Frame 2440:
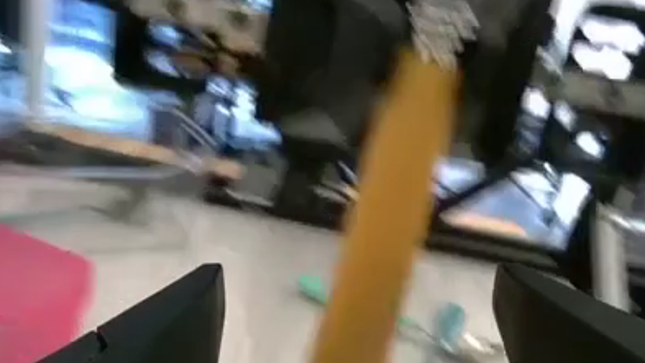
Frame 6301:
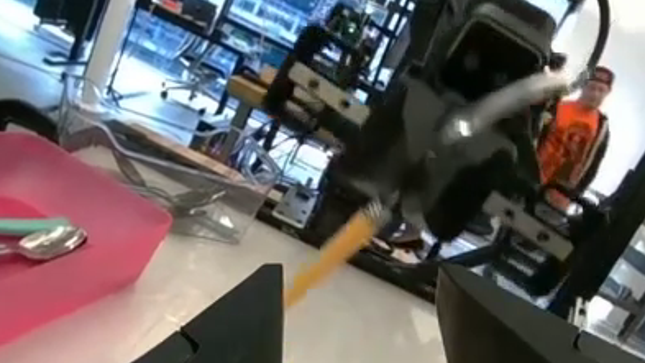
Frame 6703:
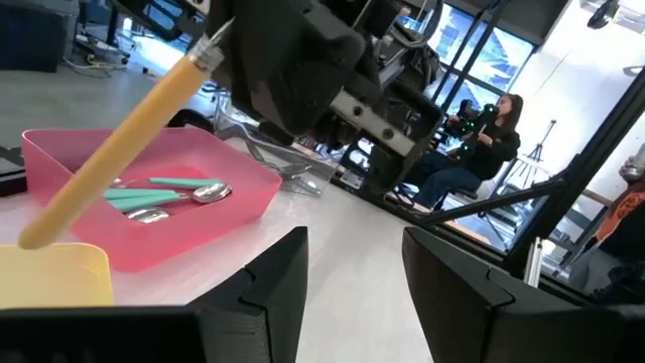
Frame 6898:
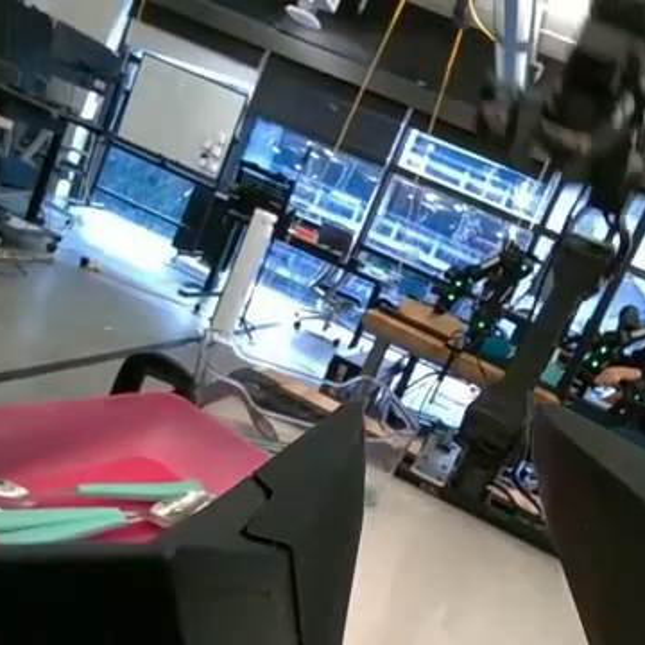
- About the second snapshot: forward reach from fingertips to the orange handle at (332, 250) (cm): 11
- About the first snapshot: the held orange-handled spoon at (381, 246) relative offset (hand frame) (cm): 0 to the right, 1 up and 0 back
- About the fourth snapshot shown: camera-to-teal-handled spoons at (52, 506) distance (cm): 43
